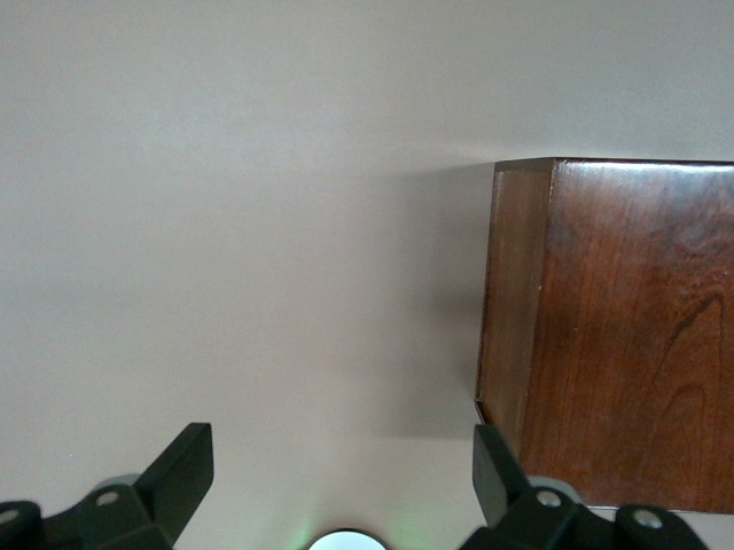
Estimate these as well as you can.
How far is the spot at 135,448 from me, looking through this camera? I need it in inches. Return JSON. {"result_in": 27.4}
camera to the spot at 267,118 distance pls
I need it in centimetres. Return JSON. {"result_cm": 57.6}
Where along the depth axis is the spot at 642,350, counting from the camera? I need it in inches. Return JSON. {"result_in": 16.1}
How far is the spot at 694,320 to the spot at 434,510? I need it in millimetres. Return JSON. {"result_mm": 486}
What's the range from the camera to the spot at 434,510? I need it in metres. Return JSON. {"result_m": 0.701}
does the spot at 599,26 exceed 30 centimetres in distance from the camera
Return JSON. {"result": true}
